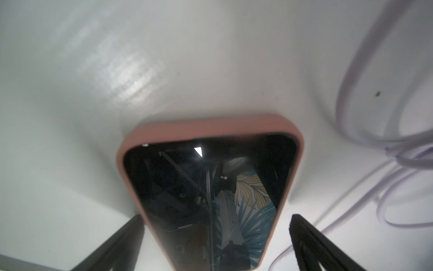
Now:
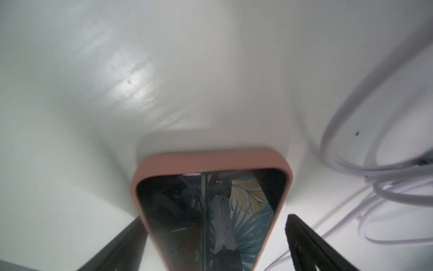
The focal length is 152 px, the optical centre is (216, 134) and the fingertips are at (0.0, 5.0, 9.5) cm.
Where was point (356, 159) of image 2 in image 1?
[375, 129]
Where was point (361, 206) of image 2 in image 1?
[380, 185]
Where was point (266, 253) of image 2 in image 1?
[272, 246]
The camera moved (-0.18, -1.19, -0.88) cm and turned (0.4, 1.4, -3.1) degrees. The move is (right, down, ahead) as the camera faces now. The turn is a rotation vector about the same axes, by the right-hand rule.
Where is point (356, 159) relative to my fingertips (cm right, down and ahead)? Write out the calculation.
In image 1: (375, 129)
Lens distortion: small
Corrected for the turn = (375, 129) rotated by (-0.4, -1.4, 3.1) degrees = (367, 138)
Disparity in y = 138 − 159 = -21 px
Pixels from centre = 138 − 134 = 4 px
Depth = (focal length × move down − pixels from centre × move ahead) / disparity = (152 × (-1.19) − 4 × (-0.88)) / (-21) = (-180.88 − (-3.52)) / (-21) = -177.36 / (-21) = 8.4 cm
Right of the camera = (x − centre x) × depth / focal length = (356 − 216) × 8.4 / 152 = 7.7 cm
Down from the camera = (y − centre y) × depth / focal length = (159 − 134) × 8.4 / 152 = 1.4 cm
Offset = (right, down, depth) − fingertips = (7.7, 1.4, 8.4) − (0.0, 5.0, 9.5) = (7.7, -3.6, -1.1) cm
Between the fingers? no
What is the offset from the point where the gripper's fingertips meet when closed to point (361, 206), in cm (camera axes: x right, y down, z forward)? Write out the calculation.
In image 1: (380, 185)
Lens distortion: small, but non-square pixels can throw off triangulation
Depth by eye ≈ 11.8 cm
Right of the camera ≈ 11.3 cm
Down from the camera ≈ 5.2 cm
Offset = (right, down, depth) − fingertips = (11.3, 5.2, 11.8) − (0.0, 5.0, 9.5) = (11.3, 0.2, 2.3) cm
Between the fingers? no
